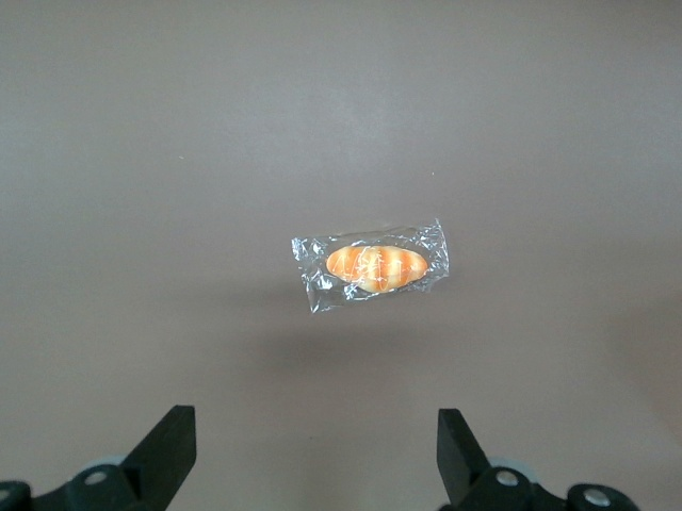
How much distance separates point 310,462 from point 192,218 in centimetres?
39.9

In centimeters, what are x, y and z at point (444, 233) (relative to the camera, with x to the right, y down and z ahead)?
(13.9, -3.8, 56.9)

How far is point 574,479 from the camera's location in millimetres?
633

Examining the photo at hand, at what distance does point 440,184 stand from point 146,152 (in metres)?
0.395

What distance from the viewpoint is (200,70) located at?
0.530 meters

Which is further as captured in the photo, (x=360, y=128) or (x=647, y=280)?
(x=647, y=280)

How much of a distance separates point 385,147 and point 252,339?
1.064 ft

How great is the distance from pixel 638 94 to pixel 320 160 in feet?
1.409

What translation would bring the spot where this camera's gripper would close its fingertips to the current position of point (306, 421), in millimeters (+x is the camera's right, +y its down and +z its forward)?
(-44, 185, 448)

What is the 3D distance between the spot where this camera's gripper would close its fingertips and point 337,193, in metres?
0.419

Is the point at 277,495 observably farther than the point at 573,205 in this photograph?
Yes

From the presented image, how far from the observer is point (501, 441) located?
2.033 feet

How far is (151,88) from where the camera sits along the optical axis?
533mm

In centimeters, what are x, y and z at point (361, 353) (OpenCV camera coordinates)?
(2.6, 13.4, 59.6)

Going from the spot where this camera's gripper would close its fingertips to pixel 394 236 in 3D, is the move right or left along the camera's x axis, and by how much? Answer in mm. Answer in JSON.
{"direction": "right", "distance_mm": 81}

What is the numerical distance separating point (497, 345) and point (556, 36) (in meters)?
0.421

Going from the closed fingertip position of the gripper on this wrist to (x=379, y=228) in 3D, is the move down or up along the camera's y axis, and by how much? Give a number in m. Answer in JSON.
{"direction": "up", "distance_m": 0.097}

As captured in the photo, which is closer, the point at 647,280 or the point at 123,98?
the point at 123,98

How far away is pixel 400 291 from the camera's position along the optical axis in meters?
0.580

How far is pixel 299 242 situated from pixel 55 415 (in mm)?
446

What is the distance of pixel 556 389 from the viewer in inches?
24.00

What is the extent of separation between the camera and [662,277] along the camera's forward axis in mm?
584

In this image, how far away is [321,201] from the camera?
0.559 m

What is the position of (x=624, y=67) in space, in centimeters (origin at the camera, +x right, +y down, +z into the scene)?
(36.7, -25.3, 53.7)

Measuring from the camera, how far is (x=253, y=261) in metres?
0.572
